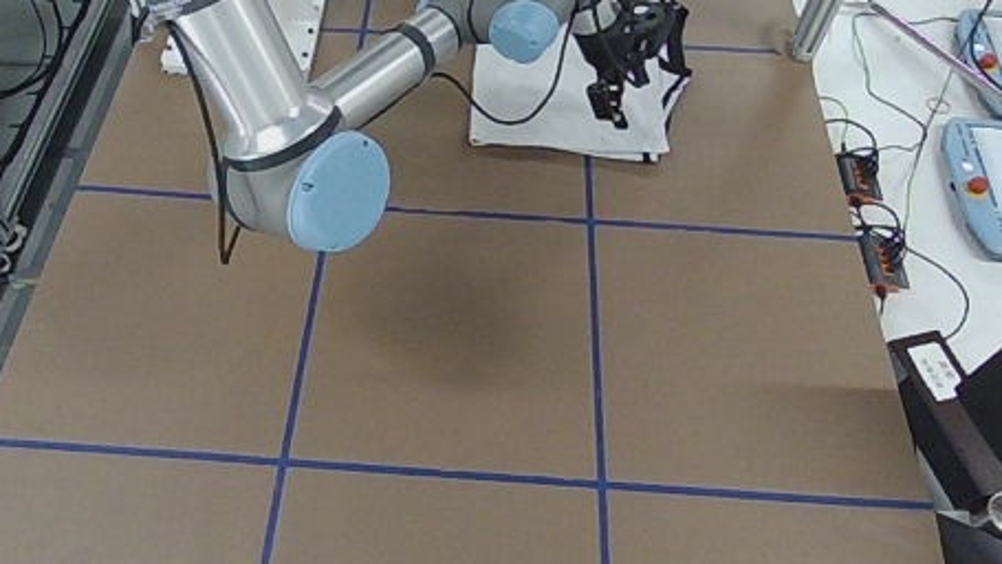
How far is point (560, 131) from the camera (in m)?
1.326
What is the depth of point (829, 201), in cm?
126.1
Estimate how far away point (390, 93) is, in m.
0.997
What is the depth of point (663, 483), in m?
1.011
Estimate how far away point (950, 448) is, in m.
1.082
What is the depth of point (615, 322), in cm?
114.0
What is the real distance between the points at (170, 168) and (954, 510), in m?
1.230
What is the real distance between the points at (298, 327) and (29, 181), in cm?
148.0
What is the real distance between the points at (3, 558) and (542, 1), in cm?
92.0
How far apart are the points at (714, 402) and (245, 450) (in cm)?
61.2
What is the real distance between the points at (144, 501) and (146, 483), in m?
0.023
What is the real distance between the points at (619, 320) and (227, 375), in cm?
54.3
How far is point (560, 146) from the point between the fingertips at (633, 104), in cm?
13.9
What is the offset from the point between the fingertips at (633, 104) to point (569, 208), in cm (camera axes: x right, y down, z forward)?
-9.3, 15.6, 2.4
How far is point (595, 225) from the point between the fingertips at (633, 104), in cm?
19.2
